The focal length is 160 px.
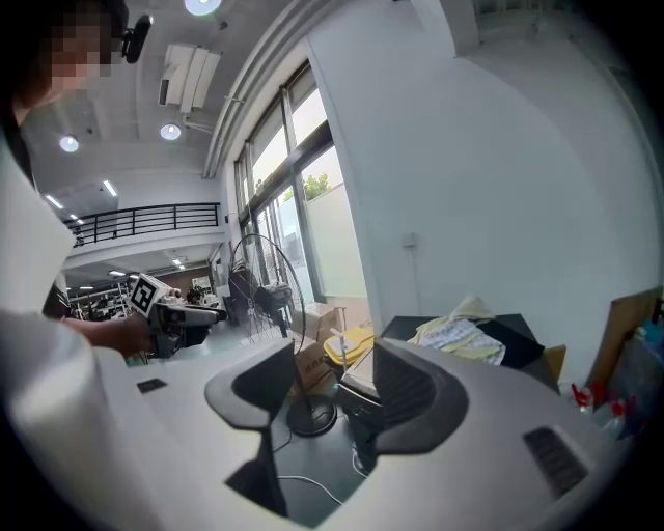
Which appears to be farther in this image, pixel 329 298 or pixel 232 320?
pixel 232 320

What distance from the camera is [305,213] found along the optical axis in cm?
199.5

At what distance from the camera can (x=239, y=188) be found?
11.842ft

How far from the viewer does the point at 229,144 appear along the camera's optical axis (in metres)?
2.992

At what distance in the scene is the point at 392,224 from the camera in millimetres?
968

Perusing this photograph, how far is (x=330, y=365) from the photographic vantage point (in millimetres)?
1019

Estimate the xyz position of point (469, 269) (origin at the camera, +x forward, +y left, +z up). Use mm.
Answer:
(695, -754, -32)

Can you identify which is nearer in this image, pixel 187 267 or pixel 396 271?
pixel 396 271

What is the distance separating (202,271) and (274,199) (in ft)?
14.380

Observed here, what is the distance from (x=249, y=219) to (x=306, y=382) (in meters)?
3.386

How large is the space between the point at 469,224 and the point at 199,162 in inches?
239.10

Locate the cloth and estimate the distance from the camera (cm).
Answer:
(457, 335), 38.7 cm

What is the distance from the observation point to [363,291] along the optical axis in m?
1.602

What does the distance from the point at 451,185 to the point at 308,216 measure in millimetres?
1645

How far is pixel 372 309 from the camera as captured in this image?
1.162m

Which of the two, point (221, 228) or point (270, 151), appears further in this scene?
point (221, 228)

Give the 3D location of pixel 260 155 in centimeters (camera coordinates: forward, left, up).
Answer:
(274.2, 148.9, 228.0)

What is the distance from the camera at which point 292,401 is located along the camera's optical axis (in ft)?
3.517
